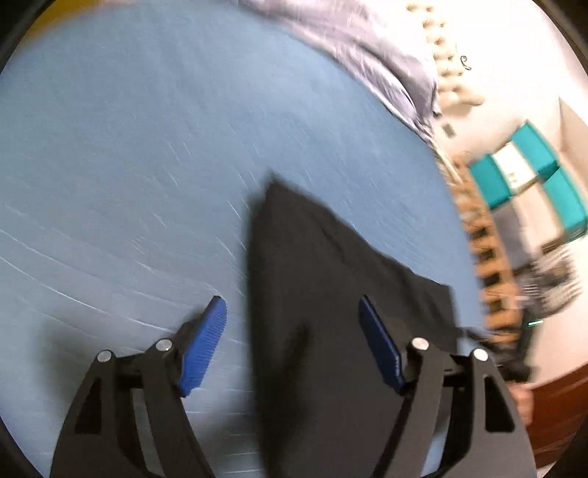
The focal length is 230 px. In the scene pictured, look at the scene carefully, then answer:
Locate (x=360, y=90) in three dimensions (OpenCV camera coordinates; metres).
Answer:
(0.194, -0.441, 0.526)

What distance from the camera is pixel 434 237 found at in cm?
38.2

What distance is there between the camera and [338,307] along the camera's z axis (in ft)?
0.506

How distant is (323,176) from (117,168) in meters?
0.170

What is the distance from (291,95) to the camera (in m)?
0.241

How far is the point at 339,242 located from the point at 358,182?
0.104 m

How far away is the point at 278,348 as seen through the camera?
11.6 cm

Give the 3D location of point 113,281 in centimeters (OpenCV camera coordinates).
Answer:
(-8.1, 1.7, 7.8)

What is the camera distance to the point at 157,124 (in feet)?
0.382

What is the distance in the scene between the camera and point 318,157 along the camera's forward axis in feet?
0.702

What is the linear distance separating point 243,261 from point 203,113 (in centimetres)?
11.9

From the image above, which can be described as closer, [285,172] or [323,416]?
[323,416]

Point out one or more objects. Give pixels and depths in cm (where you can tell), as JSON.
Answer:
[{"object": "pale wall", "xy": [515, 92]}, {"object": "black pants", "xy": [331, 294], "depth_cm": 15.4}, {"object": "blue bed sheet", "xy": [129, 166], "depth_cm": 9.8}]

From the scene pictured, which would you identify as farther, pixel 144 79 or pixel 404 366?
pixel 144 79

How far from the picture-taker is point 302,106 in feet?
0.802

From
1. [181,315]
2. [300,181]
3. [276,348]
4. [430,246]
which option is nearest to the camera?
[181,315]

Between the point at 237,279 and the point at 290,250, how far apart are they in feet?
0.137

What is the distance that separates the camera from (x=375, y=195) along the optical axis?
26.4 centimetres
